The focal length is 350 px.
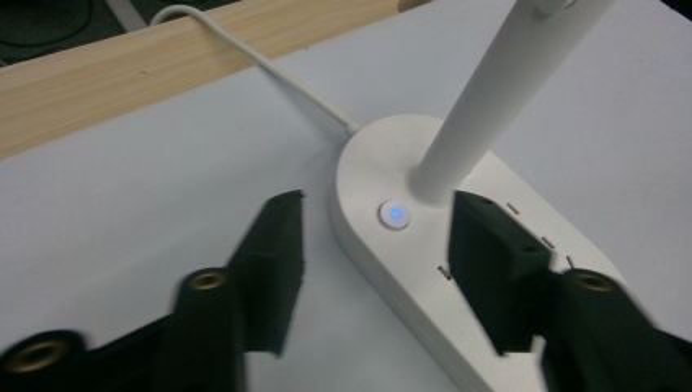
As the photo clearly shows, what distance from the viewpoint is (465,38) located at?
303 millimetres

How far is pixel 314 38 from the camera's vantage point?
30.7 cm

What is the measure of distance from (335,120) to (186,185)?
103mm

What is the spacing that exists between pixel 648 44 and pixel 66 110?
504 millimetres

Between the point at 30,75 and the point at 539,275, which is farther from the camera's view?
the point at 30,75

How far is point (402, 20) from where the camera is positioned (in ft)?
0.987

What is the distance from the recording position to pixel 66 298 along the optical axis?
0.165 m

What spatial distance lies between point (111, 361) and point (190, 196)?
15.0cm

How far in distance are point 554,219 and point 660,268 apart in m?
0.099

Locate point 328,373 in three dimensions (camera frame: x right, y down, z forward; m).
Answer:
(-0.007, 0.084, 0.167)

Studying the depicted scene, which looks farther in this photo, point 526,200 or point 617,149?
point 617,149

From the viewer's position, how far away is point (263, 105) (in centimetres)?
23.7

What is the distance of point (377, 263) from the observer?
6.68 inches

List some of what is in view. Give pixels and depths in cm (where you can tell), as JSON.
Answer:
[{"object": "lit blue button", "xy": [395, 214], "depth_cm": 17.6}, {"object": "stem", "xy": [490, 98], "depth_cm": 12.1}, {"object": "white cord", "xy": [270, 62]}]

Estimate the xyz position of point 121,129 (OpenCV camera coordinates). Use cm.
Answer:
(-13.5, -4.0, 21.2)

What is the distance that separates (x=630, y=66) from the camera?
0.321 metres

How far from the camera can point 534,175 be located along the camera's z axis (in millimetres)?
243

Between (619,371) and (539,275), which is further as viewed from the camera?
(539,275)
